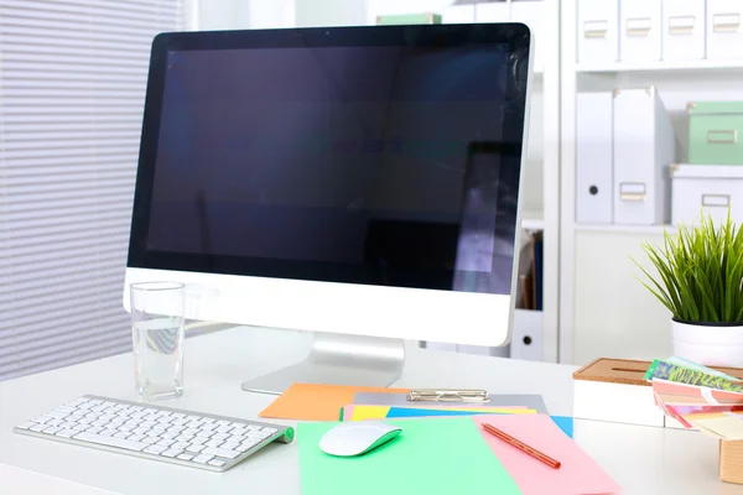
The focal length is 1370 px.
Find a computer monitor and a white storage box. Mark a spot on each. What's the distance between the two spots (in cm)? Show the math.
Computer monitor: at (336, 187), depth ≈ 188.1 cm
White storage box: at (642, 157), depth ≈ 290.4 cm
Gap in the image plane ≈ 63.1 cm
Depth gap = 290.4 − 188.1 = 102.3 cm
Total distance = √(gap in the image plane² + depth gap²) = √(63.1² + 102.3²) = 120.2 cm
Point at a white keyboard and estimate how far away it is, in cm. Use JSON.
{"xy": [155, 432], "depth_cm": 164.8}
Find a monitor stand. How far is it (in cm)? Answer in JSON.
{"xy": [339, 364], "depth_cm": 195.7}
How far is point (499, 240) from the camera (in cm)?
177.7
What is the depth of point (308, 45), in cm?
191.5
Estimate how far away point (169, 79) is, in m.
2.014
